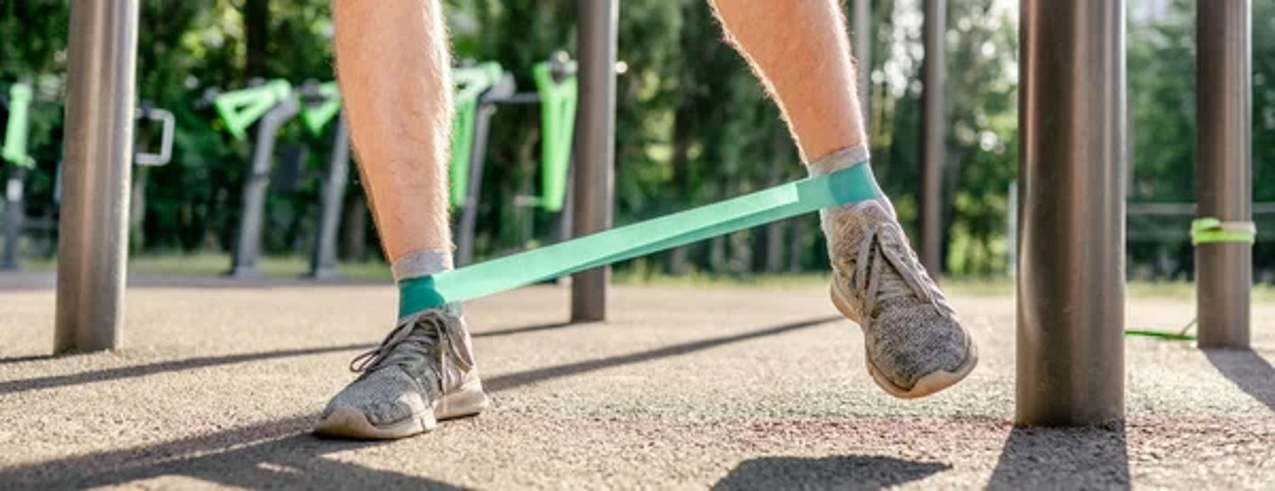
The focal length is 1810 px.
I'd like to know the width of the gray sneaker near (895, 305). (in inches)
4 inches
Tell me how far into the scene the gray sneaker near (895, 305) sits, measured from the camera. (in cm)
223 centimetres
